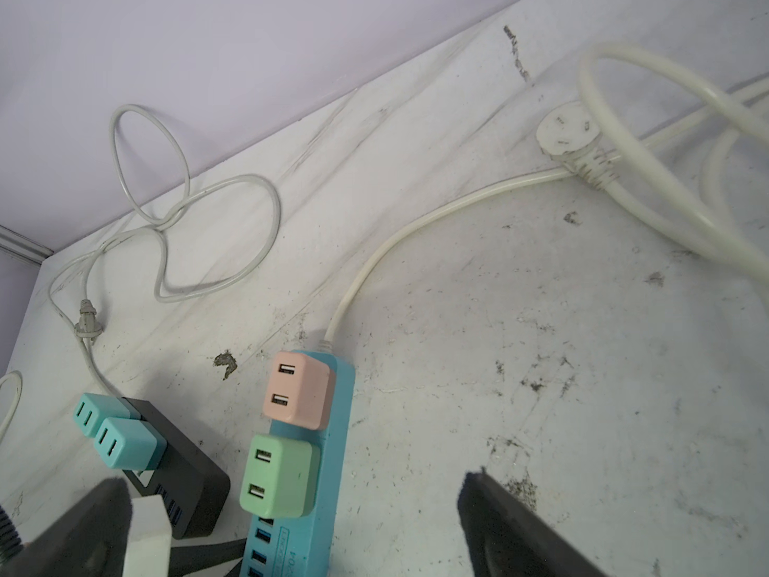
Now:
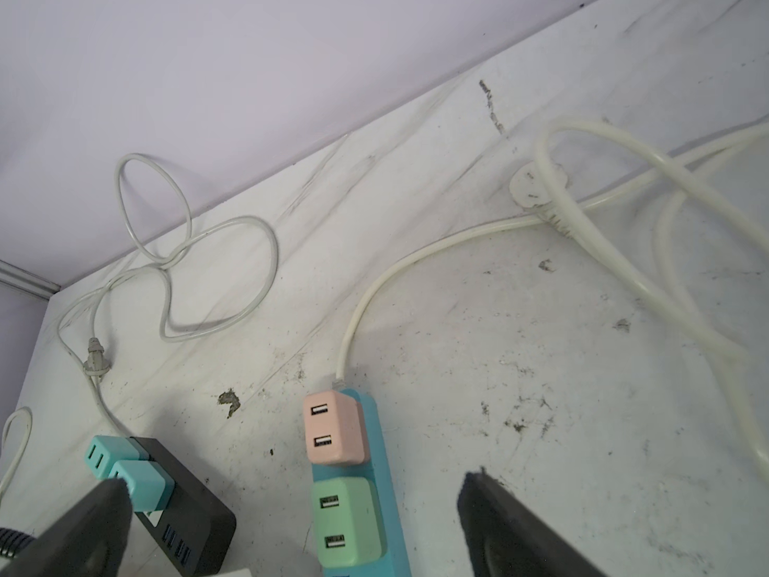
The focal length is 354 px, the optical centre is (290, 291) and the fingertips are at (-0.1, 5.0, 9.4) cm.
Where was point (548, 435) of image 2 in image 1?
[568, 395]
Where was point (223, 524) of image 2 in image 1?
[216, 485]
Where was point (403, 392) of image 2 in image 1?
[410, 352]
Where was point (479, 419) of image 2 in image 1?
[493, 378]
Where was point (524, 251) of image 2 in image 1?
[548, 204]
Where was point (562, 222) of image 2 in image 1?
[595, 171]
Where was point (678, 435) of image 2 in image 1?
[714, 393]
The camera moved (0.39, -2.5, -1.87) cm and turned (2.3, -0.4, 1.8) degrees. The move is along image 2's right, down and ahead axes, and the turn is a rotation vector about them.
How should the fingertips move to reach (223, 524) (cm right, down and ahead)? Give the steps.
Same point in image 1: (216, 485)
Lens distortion: small, but non-square pixels can throw off triangulation
Estimated depth ≈ 30.4 cm
Right of the camera ≈ -5.8 cm
Down from the camera ≈ 18.8 cm
From the fingertips = (right, down, depth) − fingertips = (-5.8, 18.8, 30.4) − (-0.1, 5.0, 9.4) = (-5.7, 13.8, 21.0) cm
Between the fingers? no
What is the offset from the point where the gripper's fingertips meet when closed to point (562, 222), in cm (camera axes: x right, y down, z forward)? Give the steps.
Same point in image 1: (595, 171)
Lens distortion: small
With the camera's turn undone = (595, 171) rotated by (-2.3, 0.4, -1.8) degrees = (592, 177)
Disparity in y = 177 − 222 = -45 px
Pixels from centre = 177 − 291 = -114 px
Depth = (focal length × move down − pixels from centre × move ahead) ÷ disparity = (354 × (-2.5) − (-114) × (-1.87)) ÷ (-45) = (-885 − 213.18) ÷ (-45) = -1098.18 ÷ (-45) = 24.4 cm
Right of the camera ≈ 18.8 cm
Down from the camera ≈ -4.5 cm
From the fingertips = (right, down, depth) − fingertips = (18.8, -4.5, 24.4) − (-0.1, 5.0, 9.4) = (18.9, -9.5, 15.0) cm
Between the fingers? no
